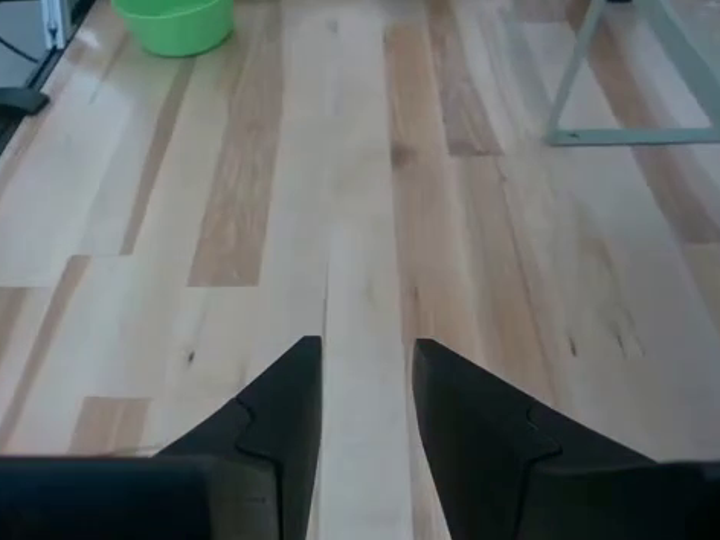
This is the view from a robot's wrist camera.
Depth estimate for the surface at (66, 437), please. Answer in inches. Roughly 9.9 inches.
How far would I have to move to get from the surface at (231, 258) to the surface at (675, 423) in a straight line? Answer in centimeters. That's roughly 26.4 centimeters.
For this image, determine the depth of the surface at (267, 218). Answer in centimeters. It's about 34.3 centimeters away.
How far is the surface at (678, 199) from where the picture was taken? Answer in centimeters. It's about 35.1 centimeters away.
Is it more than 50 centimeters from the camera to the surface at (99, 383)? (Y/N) N.
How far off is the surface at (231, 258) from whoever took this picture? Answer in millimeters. About 322 millimeters.
